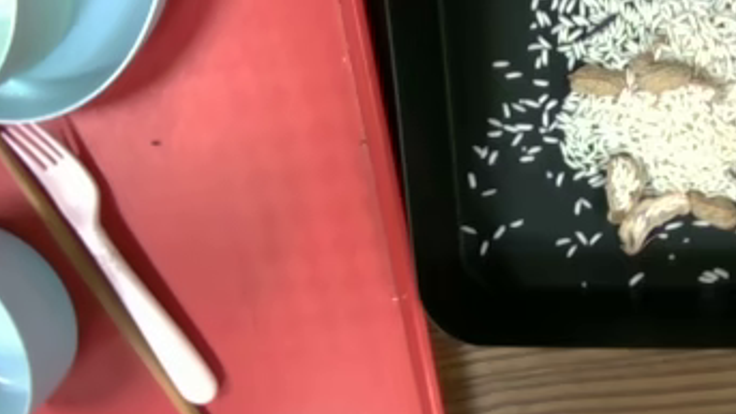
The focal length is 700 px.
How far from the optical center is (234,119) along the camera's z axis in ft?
1.059

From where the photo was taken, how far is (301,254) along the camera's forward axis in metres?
0.332

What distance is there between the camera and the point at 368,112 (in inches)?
11.64

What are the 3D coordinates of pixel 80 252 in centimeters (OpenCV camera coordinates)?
(-13.8, 2.2, 36.7)

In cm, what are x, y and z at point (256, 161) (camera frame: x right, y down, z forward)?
(-4.8, -2.0, 32.6)

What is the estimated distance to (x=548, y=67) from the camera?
0.269m

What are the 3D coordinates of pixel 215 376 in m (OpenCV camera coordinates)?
(-0.075, 0.085, 0.368)

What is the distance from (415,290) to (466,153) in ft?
0.201

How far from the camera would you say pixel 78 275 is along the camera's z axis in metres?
0.376

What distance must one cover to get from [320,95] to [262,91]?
0.088 ft

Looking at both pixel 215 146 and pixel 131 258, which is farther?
pixel 131 258

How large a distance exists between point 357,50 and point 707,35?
0.138 metres

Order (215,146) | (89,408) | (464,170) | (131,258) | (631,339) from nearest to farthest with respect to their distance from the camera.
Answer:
(631,339) < (464,170) < (215,146) < (131,258) < (89,408)

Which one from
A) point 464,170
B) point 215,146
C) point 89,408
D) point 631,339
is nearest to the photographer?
point 631,339

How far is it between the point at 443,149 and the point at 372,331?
0.319 ft

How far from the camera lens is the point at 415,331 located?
1.033ft

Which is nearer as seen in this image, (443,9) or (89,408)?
(443,9)

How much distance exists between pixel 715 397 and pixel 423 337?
0.132 metres

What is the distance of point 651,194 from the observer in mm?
267

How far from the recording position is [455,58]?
0.281 meters

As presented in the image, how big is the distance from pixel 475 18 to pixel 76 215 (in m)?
0.214

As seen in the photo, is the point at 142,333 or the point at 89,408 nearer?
the point at 142,333

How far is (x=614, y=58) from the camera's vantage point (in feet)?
0.848
